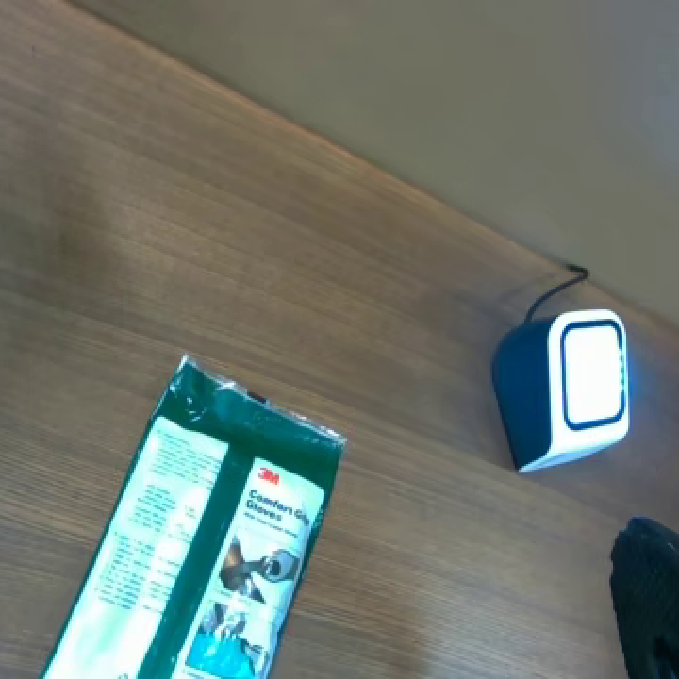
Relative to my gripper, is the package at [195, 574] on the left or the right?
left

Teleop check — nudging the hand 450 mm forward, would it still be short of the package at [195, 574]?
no

